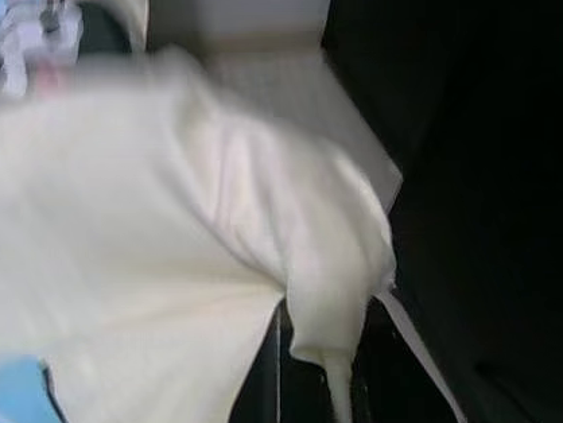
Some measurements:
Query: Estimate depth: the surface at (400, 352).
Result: 8.1 cm
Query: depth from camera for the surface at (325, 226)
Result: 9.0 cm
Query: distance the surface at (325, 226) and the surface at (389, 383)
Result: 2.7 cm
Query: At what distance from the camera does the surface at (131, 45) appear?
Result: 46.3 cm
